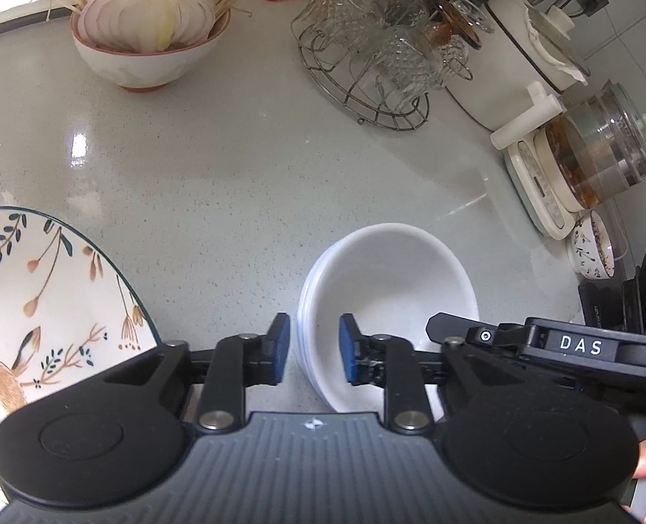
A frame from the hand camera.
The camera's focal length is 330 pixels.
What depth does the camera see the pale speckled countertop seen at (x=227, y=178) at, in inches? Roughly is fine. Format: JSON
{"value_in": 9}
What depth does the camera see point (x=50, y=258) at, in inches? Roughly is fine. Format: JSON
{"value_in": 5}
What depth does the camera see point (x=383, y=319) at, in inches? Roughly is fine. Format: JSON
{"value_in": 9}
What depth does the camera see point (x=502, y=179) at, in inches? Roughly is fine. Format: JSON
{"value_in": 16}
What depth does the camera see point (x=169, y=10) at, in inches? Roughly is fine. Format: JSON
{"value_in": 5}
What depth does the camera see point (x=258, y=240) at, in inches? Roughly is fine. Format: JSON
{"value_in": 9}
